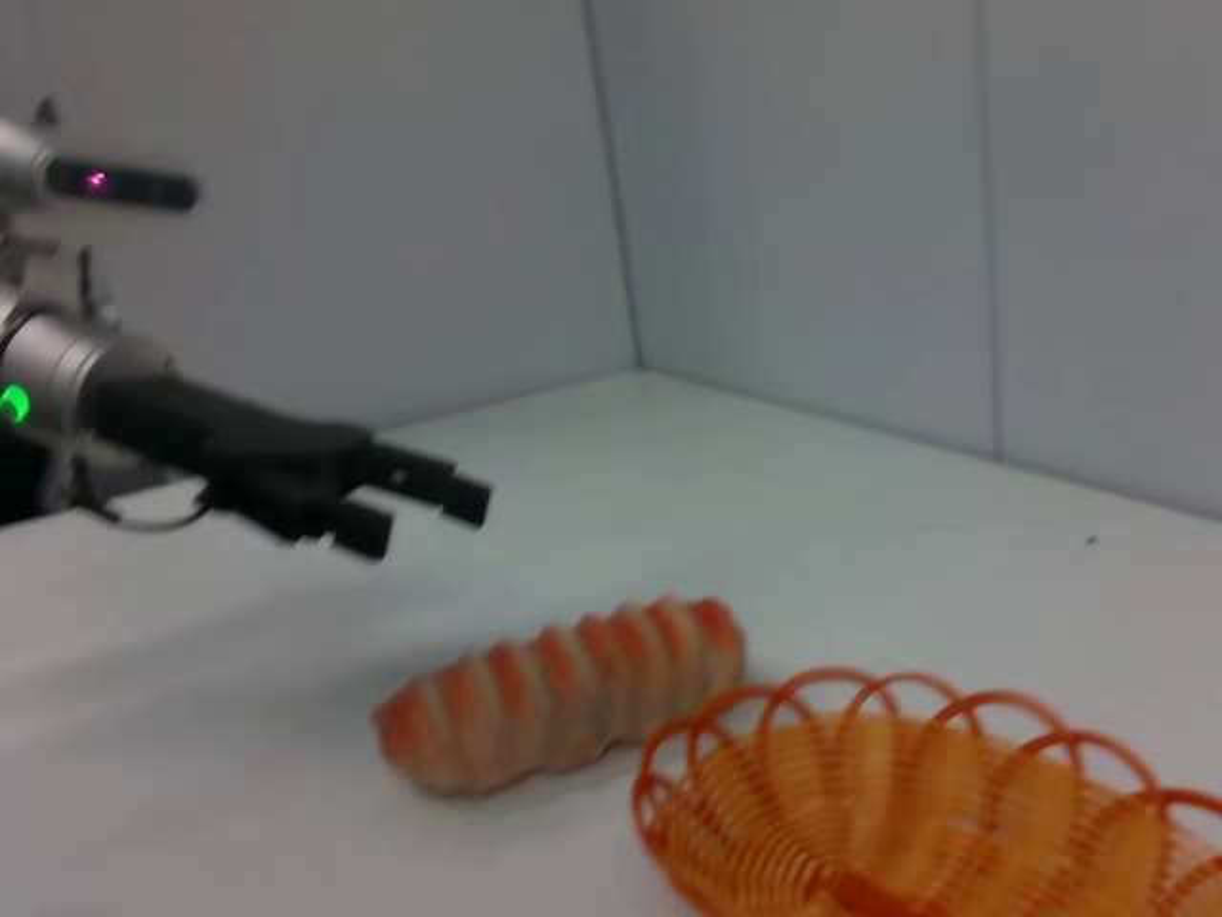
If this photo were rotated 360 degrees, which side would the orange basket at [881, 810] be on, right or left?
right
After a left-right mirror of this image, would the part of the orange basket at [881, 810] sit in the left or right half?
left
